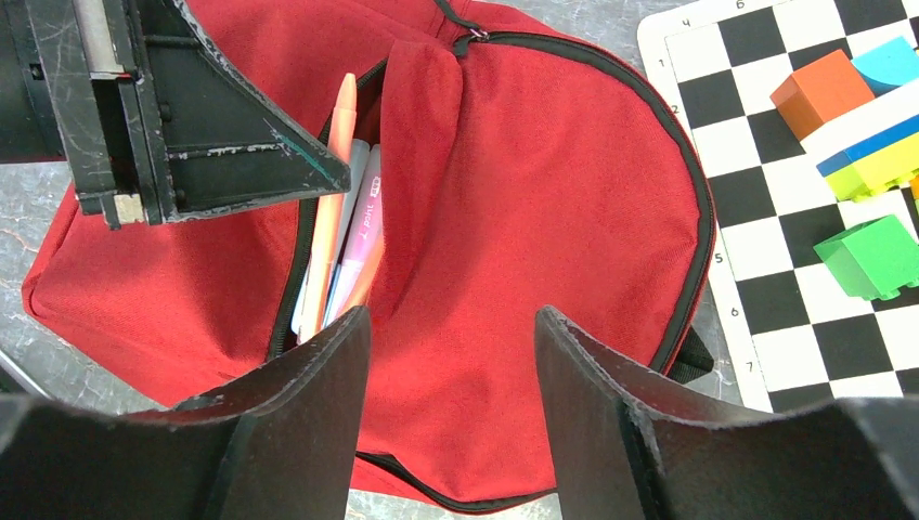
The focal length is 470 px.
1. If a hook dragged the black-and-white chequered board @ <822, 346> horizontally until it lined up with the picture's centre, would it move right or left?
Left
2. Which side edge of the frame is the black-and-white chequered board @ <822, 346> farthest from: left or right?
Left
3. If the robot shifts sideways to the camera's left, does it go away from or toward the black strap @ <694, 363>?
Away from
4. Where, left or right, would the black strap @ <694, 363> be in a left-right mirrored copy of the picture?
Left
